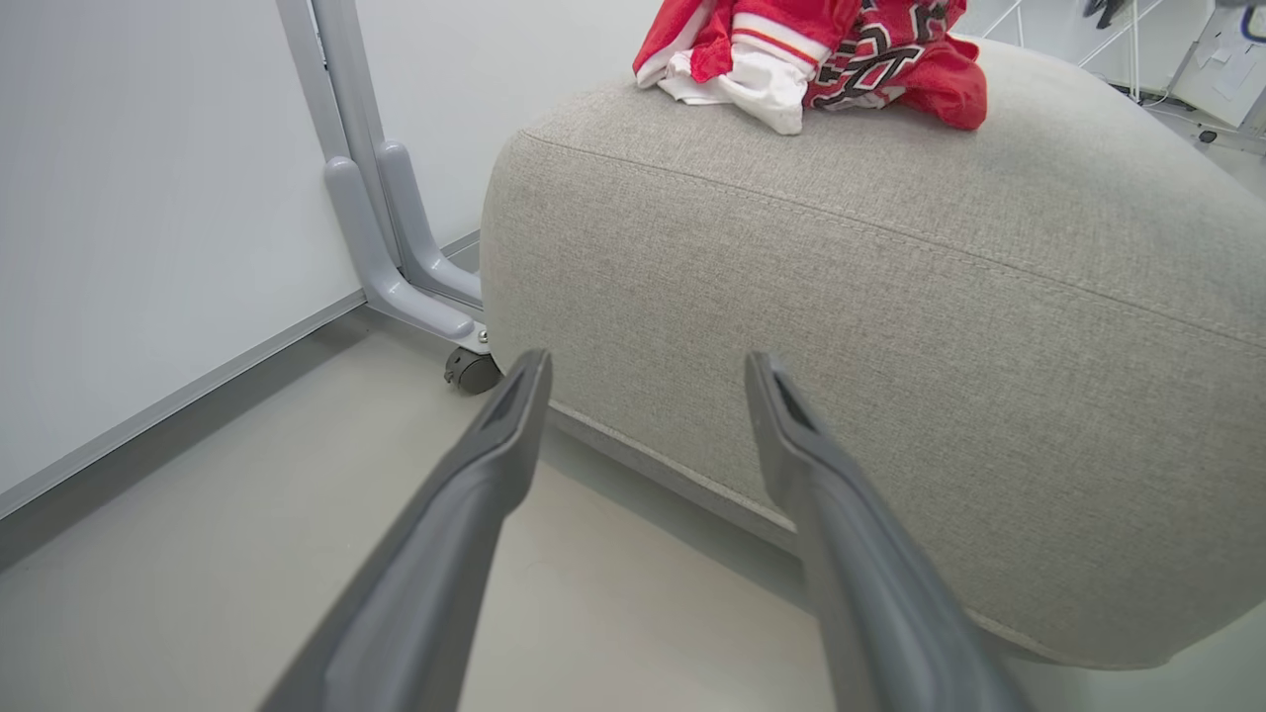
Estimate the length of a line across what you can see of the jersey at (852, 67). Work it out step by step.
Actual size ≈ 22.0 cm
Endpoints: (633, 67), (980, 67)
Size in the image = 980 − 633 = 347 px
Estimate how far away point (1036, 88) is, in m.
0.40
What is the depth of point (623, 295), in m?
0.32
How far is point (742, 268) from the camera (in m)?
0.27
